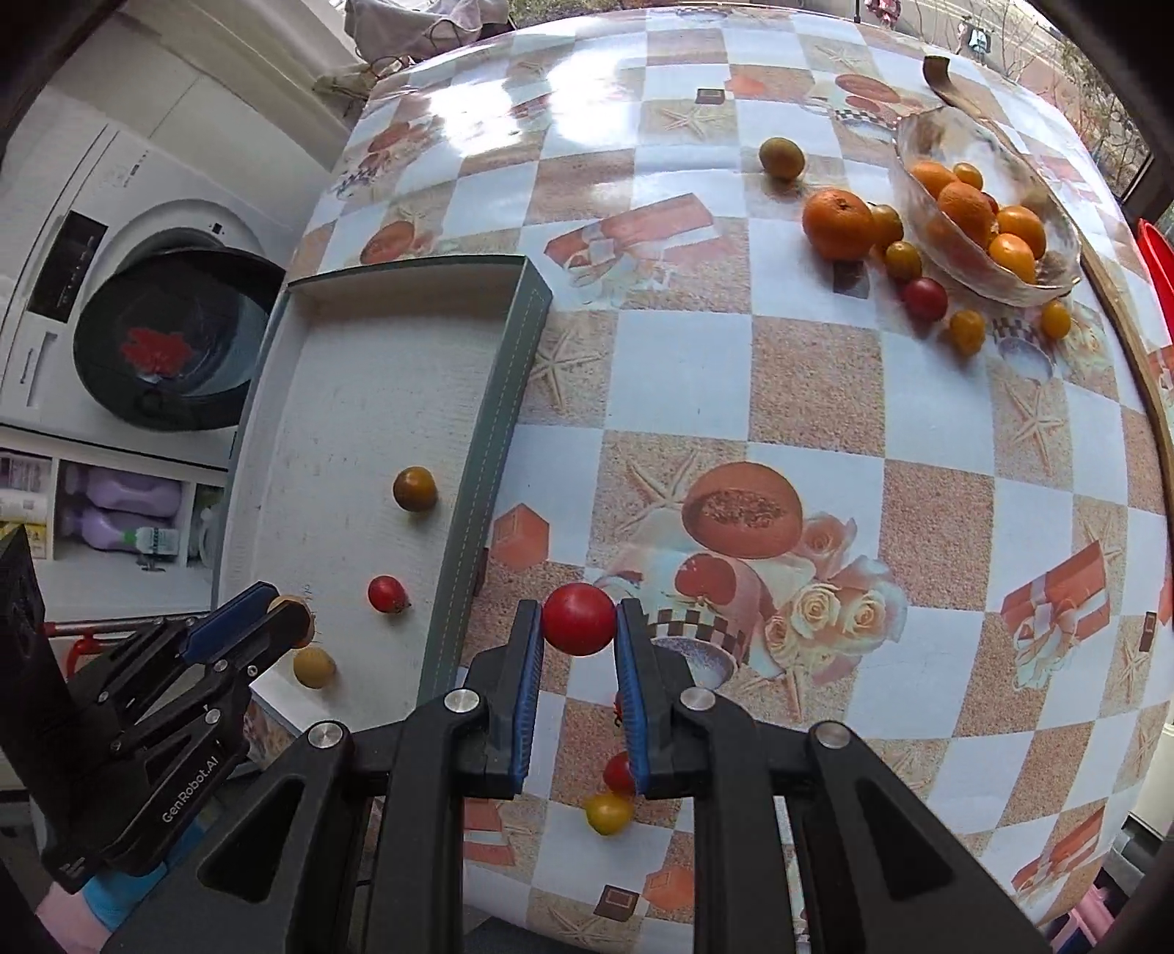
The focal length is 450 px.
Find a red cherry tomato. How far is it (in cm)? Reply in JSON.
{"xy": [577, 614], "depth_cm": 11.7}
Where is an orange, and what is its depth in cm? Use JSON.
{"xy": [837, 220], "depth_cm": 15.4}
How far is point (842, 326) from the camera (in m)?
0.18
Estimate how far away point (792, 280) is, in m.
0.19
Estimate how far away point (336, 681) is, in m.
0.24
